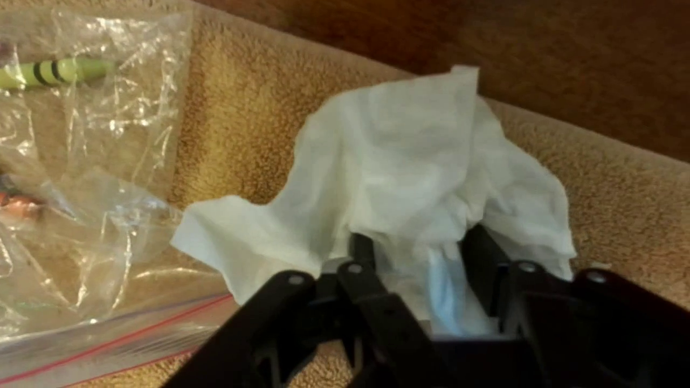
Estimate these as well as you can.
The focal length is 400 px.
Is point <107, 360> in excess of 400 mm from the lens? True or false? False
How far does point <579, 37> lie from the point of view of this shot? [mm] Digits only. 149
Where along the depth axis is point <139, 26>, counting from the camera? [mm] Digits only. 143
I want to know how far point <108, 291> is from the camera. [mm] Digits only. 153
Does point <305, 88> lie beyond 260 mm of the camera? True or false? False
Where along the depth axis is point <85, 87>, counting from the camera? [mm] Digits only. 144
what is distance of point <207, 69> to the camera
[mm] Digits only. 148
